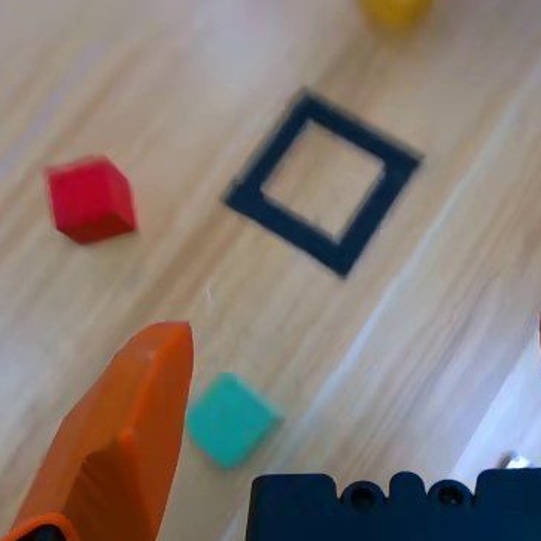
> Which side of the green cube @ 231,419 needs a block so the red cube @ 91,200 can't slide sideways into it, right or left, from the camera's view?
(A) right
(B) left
B
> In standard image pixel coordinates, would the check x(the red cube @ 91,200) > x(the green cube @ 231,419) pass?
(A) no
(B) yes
A
